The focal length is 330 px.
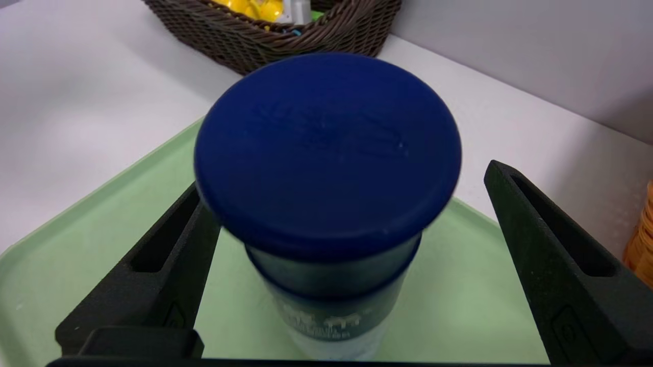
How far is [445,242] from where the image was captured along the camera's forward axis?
23.7 centimetres

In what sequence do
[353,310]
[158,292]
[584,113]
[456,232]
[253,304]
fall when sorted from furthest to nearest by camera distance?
[584,113]
[456,232]
[253,304]
[353,310]
[158,292]

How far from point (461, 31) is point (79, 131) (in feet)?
1.290

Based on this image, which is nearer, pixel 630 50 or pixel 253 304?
pixel 253 304

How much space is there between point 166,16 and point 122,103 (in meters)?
0.104

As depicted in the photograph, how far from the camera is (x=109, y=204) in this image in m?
0.267

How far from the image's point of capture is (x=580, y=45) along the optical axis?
27.1cm

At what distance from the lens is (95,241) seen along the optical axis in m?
0.248

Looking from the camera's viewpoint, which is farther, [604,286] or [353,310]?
[353,310]

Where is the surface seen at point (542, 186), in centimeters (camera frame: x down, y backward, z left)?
(0.0, -26.5, -17.1)

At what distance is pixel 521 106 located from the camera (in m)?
0.318

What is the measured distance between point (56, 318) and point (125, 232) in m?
0.067

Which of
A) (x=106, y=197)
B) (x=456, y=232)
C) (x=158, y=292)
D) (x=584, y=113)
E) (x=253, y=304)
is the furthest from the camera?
(x=584, y=113)

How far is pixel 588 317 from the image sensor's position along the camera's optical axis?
0.218 ft

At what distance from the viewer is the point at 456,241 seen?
0.237 meters

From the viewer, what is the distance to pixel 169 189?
0.897 feet

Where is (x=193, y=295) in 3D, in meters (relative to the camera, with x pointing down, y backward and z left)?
(0.028, -0.085, 0.035)

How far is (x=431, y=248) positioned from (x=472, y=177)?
0.255 feet

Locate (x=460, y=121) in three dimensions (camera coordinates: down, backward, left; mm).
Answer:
(-61, -312, -124)

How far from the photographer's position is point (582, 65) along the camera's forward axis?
280 millimetres

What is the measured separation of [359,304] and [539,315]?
0.150 feet

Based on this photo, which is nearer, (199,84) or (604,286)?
(604,286)

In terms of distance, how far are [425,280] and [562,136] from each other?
0.633 ft
